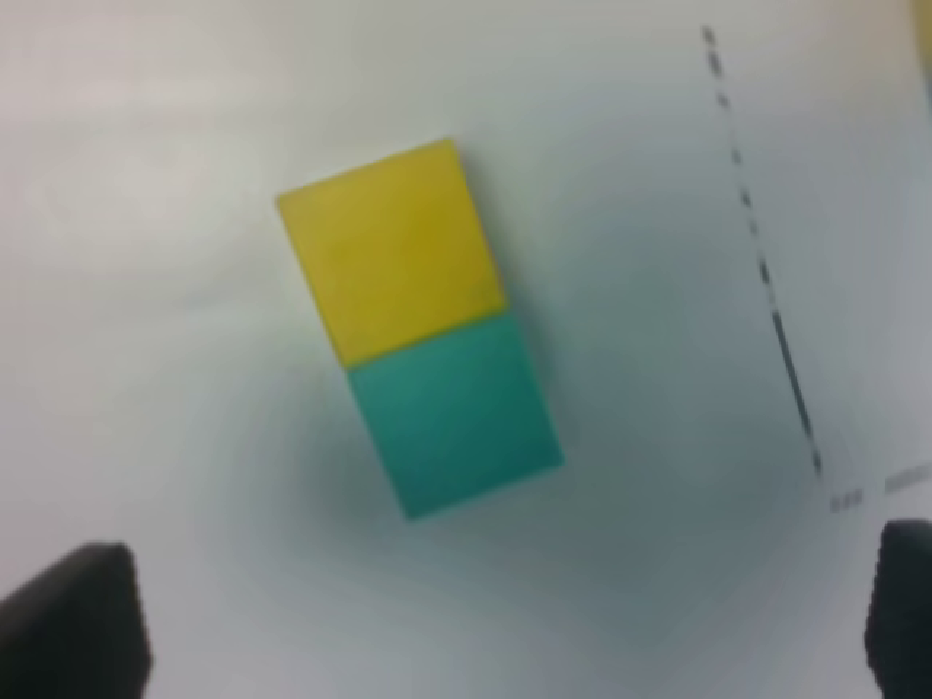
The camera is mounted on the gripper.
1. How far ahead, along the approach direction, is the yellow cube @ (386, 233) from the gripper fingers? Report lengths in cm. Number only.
11.3
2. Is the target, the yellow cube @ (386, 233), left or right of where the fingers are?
left
